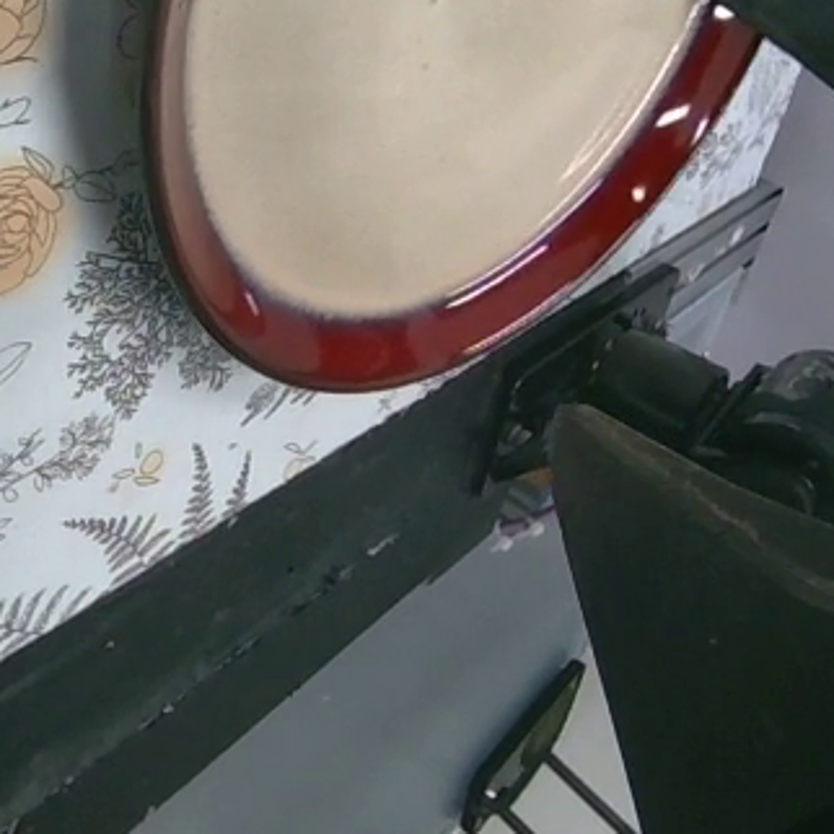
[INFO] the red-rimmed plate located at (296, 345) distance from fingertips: 9.8 centimeters.
